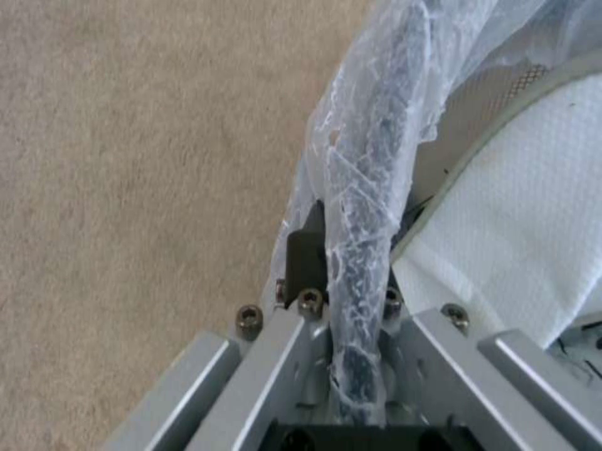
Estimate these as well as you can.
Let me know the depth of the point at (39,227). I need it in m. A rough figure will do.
Maybe 0.32m.
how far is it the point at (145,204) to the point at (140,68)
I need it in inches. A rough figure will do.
About 5in, straight-line.
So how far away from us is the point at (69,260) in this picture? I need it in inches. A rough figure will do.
Estimated at 13in.
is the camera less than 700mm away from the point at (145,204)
Yep.
